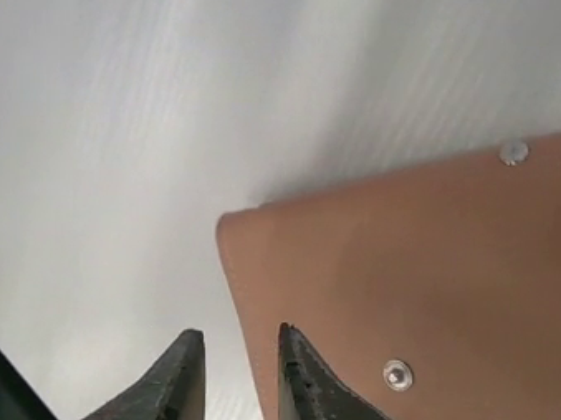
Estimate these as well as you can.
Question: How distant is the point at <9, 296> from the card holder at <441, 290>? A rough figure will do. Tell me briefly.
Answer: Around 235 millimetres.

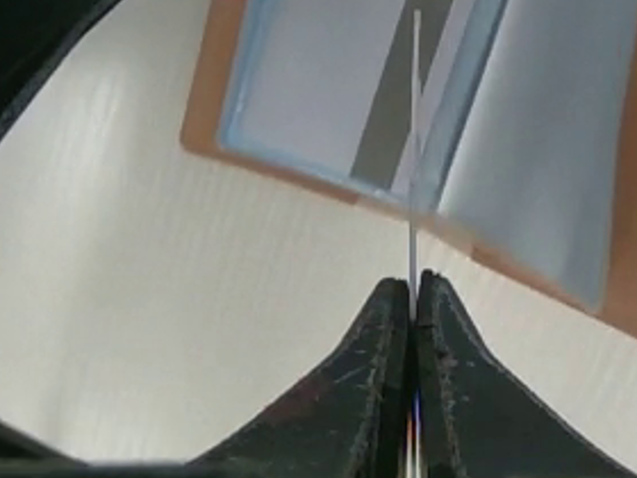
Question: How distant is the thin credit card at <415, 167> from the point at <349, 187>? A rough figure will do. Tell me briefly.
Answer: Around 22 millimetres.

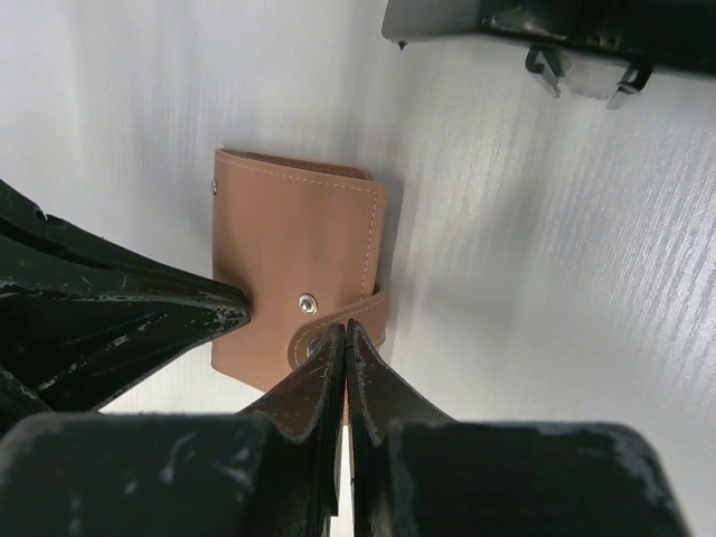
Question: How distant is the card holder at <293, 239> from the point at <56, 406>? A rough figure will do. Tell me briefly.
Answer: Around 106 millimetres.

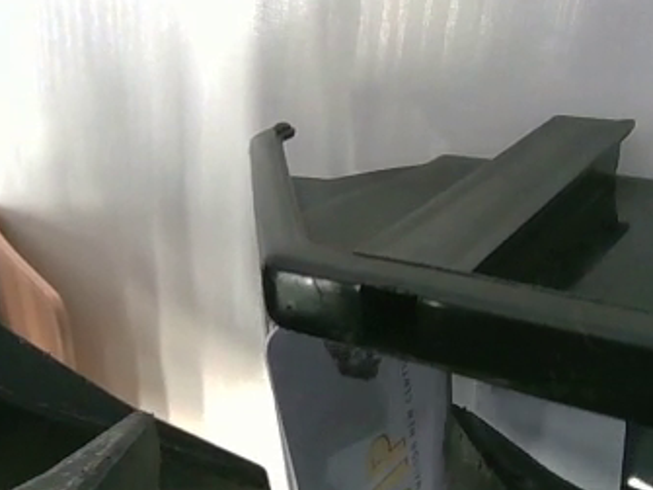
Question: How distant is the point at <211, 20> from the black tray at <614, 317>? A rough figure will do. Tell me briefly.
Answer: Around 135 millimetres.

